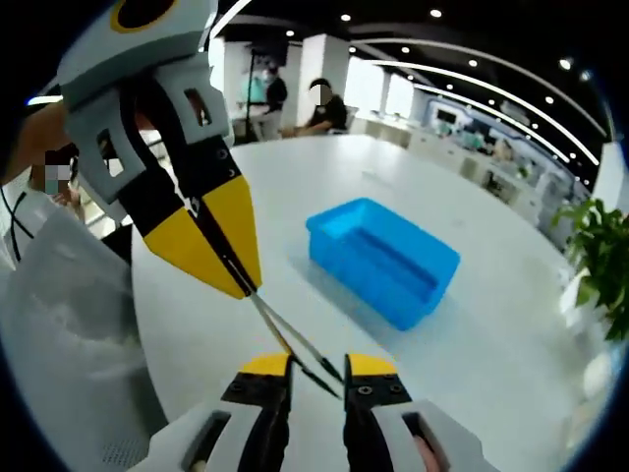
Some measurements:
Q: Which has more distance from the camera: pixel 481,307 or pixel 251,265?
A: pixel 481,307
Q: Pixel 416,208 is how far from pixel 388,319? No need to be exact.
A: about 30 centimetres
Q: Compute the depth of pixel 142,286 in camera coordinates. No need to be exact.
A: about 20 centimetres
